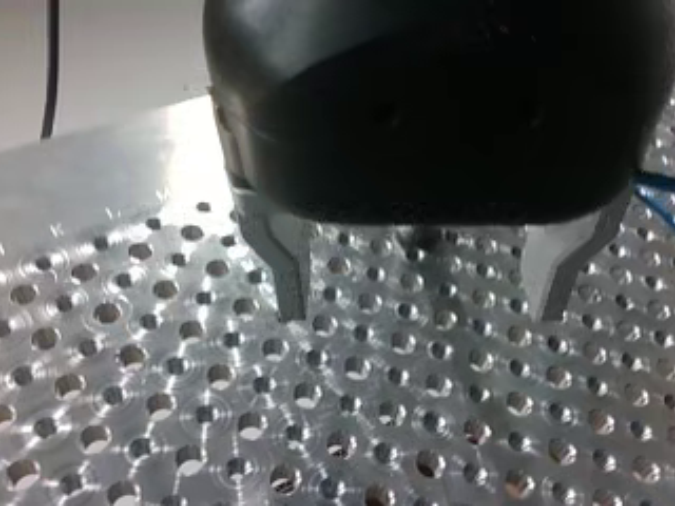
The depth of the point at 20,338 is 21 cm.
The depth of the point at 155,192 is 26 cm.
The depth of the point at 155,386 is 20 cm.
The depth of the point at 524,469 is 20 cm.
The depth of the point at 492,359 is 23 cm.
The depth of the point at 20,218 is 24 cm.
